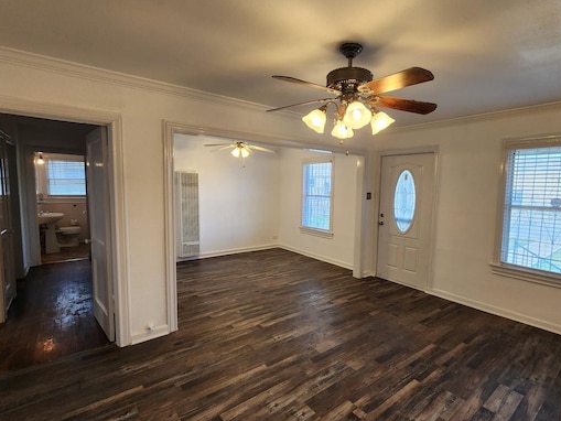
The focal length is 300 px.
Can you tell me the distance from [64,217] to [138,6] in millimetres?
7411

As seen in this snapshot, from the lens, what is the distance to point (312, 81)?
2.67 meters

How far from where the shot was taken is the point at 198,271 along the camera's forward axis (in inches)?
208

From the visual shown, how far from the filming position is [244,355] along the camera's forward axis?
8.89 ft

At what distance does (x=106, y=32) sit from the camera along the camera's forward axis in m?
2.01

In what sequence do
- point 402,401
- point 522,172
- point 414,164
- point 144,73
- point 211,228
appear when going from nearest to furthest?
point 402,401
point 144,73
point 522,172
point 414,164
point 211,228

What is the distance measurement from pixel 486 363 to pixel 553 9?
268cm

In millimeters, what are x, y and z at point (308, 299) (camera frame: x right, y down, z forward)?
(393, 1197, 3975)

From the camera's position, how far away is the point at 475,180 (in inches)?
141

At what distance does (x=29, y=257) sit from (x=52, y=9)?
5.29 m

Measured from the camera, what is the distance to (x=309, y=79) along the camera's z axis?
8.72 feet

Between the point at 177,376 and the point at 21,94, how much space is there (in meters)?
2.47

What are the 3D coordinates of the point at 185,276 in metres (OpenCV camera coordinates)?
(-1.52, 1.08, 5.04)

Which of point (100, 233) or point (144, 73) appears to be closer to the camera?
point (144, 73)

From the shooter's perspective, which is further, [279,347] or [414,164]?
[414,164]

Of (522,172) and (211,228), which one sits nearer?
(522,172)

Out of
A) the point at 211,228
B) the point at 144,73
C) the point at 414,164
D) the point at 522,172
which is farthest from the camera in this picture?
the point at 211,228

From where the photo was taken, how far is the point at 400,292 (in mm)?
4194

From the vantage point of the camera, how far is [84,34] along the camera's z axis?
205 cm

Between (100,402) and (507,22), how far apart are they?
3.55 meters

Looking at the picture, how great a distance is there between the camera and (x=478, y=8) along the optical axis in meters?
1.45

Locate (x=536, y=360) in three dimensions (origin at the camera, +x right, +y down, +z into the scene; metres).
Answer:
(2.34, 1.38, 2.49)

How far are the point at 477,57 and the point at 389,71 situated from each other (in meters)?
0.63
